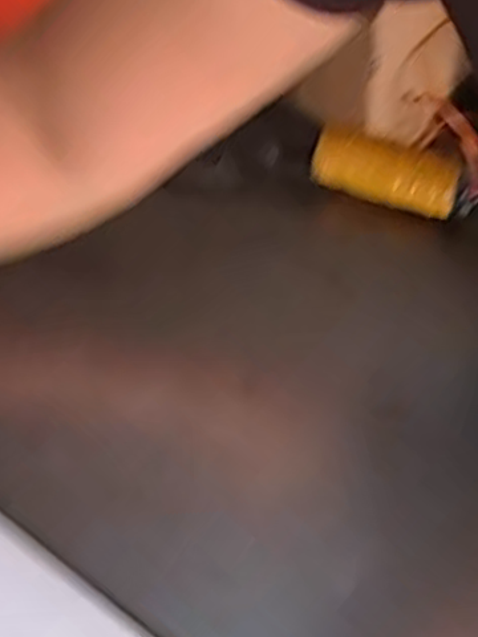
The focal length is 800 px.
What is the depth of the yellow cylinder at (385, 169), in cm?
51.0
